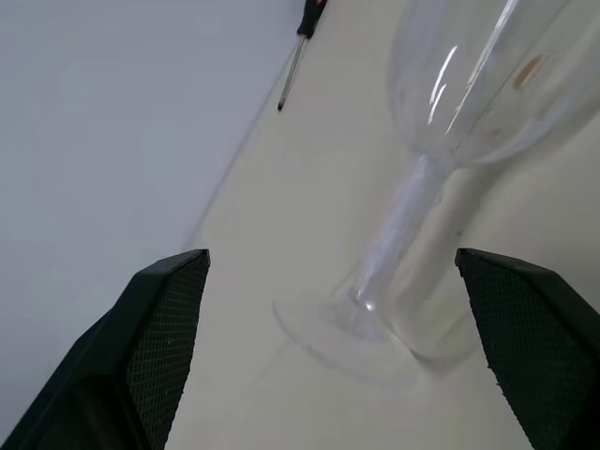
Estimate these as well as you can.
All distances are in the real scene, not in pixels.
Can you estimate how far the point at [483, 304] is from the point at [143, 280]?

Around 7.7 cm, point to point.

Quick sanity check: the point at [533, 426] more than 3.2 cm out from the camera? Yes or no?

yes

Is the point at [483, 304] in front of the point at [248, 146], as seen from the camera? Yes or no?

yes

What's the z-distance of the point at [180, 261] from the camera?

That's 8.4 cm.

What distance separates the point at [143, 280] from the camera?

Its depth is about 7.2 cm.

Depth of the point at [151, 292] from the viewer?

Its depth is about 6.8 cm.

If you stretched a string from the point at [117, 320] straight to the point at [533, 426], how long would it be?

Around 7.9 cm, point to point.

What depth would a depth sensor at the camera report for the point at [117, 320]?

Roughly 6.2 cm from the viewpoint.

